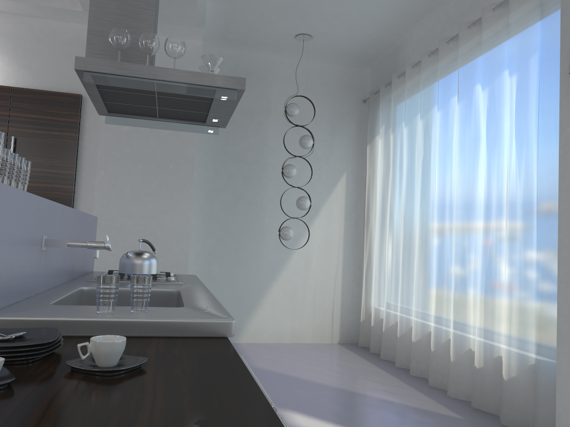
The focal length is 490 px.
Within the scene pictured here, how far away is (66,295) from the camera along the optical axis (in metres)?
2.05

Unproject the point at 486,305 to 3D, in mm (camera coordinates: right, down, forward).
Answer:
(1494, 682, 3656)

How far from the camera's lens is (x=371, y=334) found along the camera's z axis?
18.2 feet

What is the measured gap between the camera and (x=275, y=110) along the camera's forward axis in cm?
607

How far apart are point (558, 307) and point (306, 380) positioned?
2.20 m

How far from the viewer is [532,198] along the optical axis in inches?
132

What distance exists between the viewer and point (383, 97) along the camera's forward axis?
18.7 ft

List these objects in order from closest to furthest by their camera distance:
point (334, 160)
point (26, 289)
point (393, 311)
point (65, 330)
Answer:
point (65, 330)
point (26, 289)
point (393, 311)
point (334, 160)

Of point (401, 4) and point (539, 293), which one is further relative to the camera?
point (401, 4)

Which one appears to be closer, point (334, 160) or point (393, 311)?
point (393, 311)

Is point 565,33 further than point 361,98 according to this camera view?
No

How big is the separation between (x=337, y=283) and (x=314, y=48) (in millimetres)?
2844

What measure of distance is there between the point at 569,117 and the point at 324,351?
363cm

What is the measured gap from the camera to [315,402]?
369 centimetres

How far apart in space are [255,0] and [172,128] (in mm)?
1886

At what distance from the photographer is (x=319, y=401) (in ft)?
12.2

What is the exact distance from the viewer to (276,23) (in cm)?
521

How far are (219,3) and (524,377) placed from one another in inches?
164

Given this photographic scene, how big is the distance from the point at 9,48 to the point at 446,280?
4.52 m

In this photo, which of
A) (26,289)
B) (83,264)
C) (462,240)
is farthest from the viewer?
(462,240)

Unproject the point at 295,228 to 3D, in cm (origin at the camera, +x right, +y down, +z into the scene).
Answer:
(13, 18, 605)

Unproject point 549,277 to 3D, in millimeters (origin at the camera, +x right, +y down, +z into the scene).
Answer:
(1646, 400, 3070)

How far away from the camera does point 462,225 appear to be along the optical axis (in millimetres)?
4018
